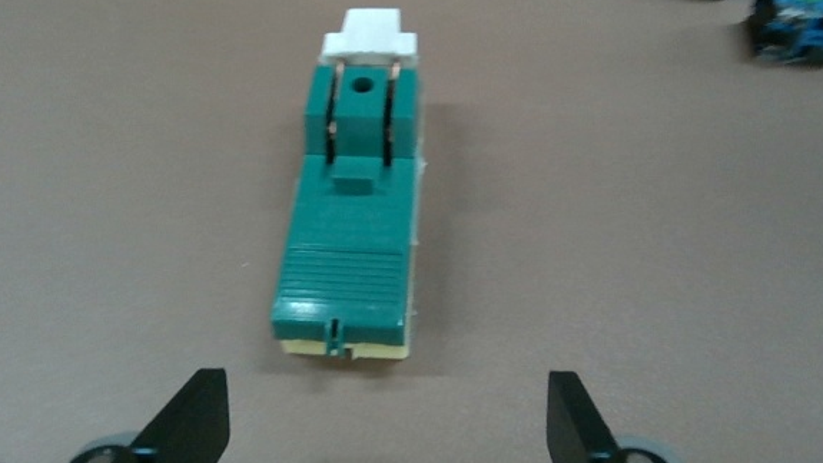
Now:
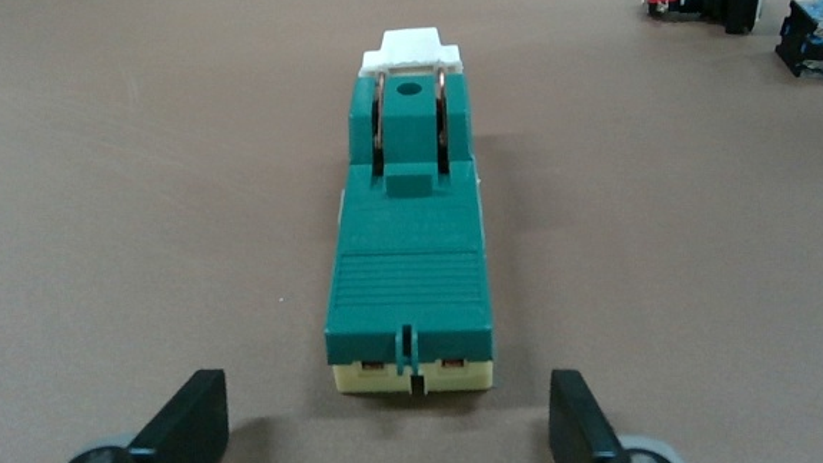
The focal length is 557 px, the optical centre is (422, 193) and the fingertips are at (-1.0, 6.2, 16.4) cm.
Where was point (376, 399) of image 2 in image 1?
[314, 360]
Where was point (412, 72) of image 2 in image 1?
[370, 59]
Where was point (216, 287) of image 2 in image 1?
[187, 248]
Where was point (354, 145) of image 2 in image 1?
[309, 138]
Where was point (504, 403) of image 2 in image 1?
[415, 371]
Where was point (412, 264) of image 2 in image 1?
[347, 262]
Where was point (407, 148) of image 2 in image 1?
[356, 142]
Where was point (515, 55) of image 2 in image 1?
[488, 8]
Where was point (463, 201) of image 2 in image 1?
[398, 201]
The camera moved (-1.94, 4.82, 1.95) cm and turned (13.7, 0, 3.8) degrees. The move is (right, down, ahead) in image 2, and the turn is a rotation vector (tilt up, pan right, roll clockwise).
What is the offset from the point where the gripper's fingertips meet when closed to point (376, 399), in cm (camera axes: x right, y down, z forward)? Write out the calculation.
Same point in image 1: (314, 360)
Lens distortion: small
Without the rotation = (314, 360) rotated by (-13.7, 0, -3.8) degrees = (319, 528)
Shift in y = 528 − 399 = 129 px
Pixels from centre = 528 − 193 = 335 px
Depth = (focal length × move down − pixels from centre × move ahead) / shift = (557 × 4.82 − 335 × 1.95) / 129 = (2684.74 − 653.25) / 129 = 2031.49 / 129 = 15.7 cm
Right of the camera = (x − centre x) × depth / focal length = (376 − 422) × 15.7 / 557 = -1.3 cm
Down from the camera = (y − centre y) × depth / focal length = (399 − 193) × 15.7 / 557 = 5.8 cm
Offset = (right, down, depth) − fingertips = (-1.3, 5.8, 15.7) − (-1.0, 6.2, 16.4) = (-0.3, -0.4, -0.7) cm
Between the fingers? yes
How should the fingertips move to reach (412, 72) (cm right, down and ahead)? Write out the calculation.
Same point in image 1: (370, 59)
Lens distortion: small
Without the rotation = (370, 59) rotated by (-13.7, 0, -3.8) degrees = (367, 198)
Shift in y = 198 − 72 = 126 px
Pixels from centre = 198 − 193 = 5 px
Depth = (focal length × move down − pixels from centre × move ahead) / shift = (557 × 4.82 − 5 × 1.95) / 126 = (2684.74 − 9.75) / 126 = 2674.99 / 126 = 21.2 cm
Right of the camera = (x − centre x) × depth / focal length = (412 − 422) × 21.2 / 557 = -0.4 cm
Down from the camera = (y − centre y) × depth / focal length = (72 − 193) × 21.2 / 557 = -4.6 cm
Offset = (right, down, depth) − fingertips = (-0.4, -4.6, 21.2) − (-1.0, 6.2, 16.4) = (0.6, -10.8, 4.8) cm
Between the fingers? no
